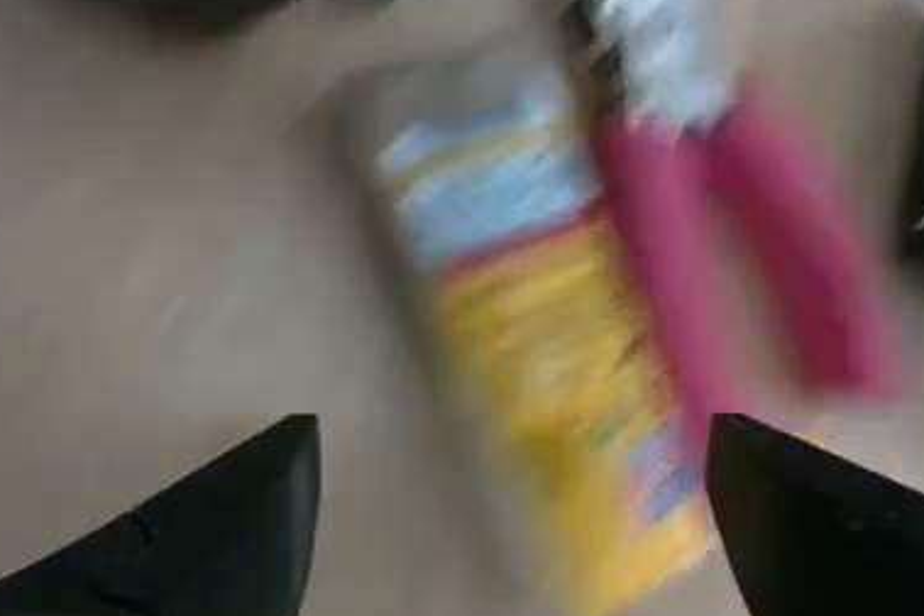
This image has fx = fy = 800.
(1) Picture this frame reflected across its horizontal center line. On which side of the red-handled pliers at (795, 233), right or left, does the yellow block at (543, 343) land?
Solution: Left.
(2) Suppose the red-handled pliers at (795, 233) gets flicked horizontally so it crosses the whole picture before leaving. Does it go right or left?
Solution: Left.
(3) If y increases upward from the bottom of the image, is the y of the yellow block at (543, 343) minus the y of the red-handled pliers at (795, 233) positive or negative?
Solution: Negative.
